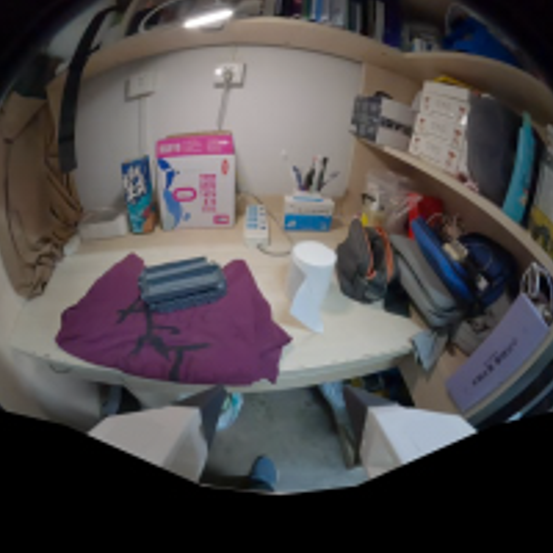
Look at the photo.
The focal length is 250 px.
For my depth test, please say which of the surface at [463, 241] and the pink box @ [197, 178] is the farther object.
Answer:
pink box @ [197, 178]
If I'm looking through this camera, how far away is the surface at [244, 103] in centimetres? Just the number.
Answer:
61.6
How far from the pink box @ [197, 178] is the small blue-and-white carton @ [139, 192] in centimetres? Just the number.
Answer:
17.7
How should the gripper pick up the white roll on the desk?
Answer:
Grip its sides gently, without crushing it.
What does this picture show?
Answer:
A cluttered desk with a purple garment spread on it, a white roll, boxes and pens, beside shelves packed with bags and boxes, with a gripper's jaws at the bottom.
